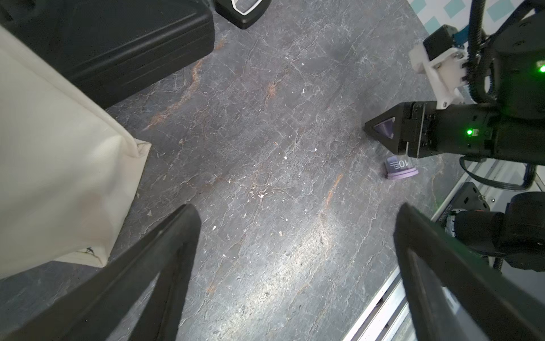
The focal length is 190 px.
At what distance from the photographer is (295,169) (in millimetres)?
297

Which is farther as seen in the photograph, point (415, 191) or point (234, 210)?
point (415, 191)

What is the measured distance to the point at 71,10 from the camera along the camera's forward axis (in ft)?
0.699

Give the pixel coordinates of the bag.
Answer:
(59, 148)

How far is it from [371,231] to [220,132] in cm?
28.0

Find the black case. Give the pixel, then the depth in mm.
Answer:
(118,44), 215 mm

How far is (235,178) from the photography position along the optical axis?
0.899 ft

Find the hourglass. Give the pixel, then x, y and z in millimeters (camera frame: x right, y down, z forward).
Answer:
(400,169), at (226, 8, 337)

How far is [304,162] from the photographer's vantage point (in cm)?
30.3

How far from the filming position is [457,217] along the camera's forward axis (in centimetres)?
33.9

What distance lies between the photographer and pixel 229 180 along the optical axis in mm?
272

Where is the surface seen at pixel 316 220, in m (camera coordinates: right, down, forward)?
(0.068, 0.082, 0.298)

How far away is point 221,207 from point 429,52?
315 mm

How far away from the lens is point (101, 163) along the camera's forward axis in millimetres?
172

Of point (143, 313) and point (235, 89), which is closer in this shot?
point (143, 313)

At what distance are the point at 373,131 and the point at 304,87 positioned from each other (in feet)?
0.439

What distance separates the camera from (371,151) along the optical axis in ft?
1.131

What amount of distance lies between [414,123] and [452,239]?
0.769 feet

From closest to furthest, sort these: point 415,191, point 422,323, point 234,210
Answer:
point 422,323 → point 234,210 → point 415,191

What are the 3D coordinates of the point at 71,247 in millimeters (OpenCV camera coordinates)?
(-163, 63, 154)
